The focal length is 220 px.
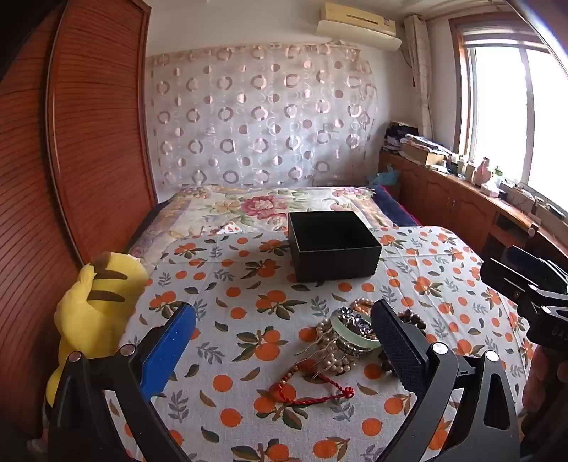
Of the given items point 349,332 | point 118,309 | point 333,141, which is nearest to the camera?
point 349,332

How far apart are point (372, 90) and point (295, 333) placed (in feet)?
7.928

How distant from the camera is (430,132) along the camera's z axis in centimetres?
163.9

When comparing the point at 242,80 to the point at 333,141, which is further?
the point at 333,141

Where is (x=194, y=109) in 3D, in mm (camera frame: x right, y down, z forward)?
(-854, -1271, 1689)

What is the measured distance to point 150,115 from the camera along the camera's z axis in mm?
1615

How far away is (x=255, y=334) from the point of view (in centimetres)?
24.5

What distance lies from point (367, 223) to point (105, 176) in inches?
50.58

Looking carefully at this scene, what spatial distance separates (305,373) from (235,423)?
0.300ft

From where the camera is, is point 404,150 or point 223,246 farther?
point 404,150

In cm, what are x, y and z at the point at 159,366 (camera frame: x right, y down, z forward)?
(-4.8, 4.8, 6.4)

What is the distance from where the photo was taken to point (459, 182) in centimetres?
115.0

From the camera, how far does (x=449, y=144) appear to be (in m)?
1.469

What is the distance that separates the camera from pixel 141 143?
96.7cm

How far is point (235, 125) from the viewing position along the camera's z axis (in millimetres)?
1839

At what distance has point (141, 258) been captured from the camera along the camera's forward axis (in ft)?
2.261

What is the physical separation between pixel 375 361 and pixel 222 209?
1.139 metres
